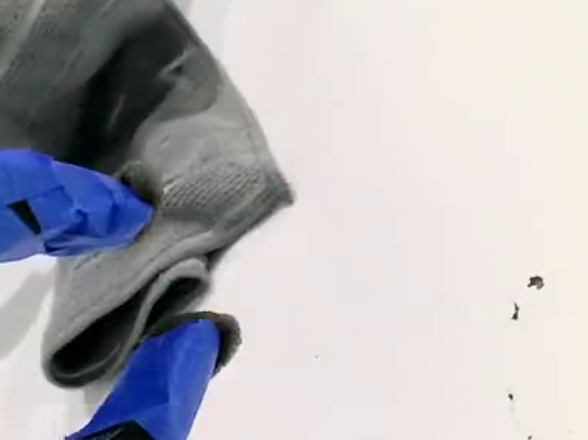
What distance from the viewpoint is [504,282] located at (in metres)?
0.18

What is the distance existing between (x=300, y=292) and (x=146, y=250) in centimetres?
7.5

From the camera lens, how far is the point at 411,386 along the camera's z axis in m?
0.18

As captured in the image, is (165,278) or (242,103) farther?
(242,103)

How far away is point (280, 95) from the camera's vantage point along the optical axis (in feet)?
1.03

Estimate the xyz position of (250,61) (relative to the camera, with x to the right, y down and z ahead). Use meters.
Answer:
(-0.022, -0.080, 0.357)

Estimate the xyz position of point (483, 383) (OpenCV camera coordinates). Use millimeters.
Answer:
(45, 39, 166)

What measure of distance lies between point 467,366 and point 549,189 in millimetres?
51

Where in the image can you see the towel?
(101,85)

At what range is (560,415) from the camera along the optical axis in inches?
5.90

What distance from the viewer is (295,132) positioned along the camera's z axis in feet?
0.94

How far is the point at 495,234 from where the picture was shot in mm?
189

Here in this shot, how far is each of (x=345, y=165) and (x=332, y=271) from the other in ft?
0.15

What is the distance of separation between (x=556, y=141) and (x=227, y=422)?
0.419 feet

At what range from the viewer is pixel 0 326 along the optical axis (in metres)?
0.40

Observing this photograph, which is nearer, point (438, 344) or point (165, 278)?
point (438, 344)

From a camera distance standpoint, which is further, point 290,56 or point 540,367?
point 290,56

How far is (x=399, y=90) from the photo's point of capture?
9.97 inches
